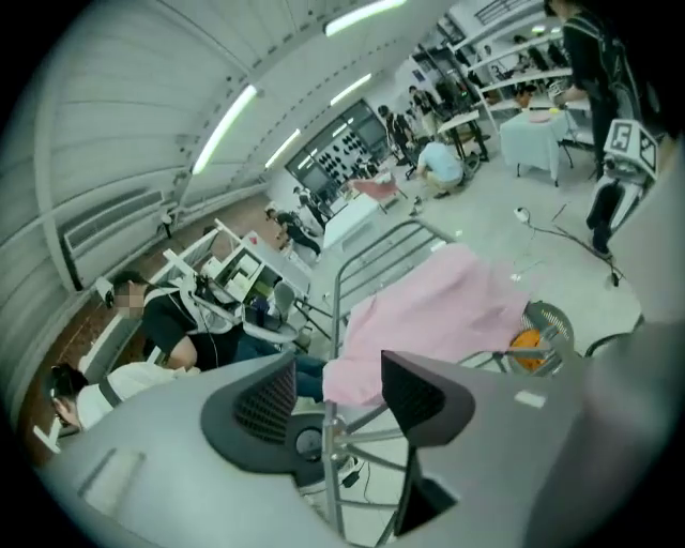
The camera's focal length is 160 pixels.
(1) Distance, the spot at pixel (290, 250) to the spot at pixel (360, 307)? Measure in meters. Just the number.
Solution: 3.225
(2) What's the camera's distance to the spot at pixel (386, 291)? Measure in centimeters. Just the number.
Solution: 46.8
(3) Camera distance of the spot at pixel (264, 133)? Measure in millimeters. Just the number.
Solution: 2617
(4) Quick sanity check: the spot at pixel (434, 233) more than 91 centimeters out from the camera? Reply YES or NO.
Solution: NO
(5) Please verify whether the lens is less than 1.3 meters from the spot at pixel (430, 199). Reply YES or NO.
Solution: NO
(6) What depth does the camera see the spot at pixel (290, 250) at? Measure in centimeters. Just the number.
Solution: 342.4
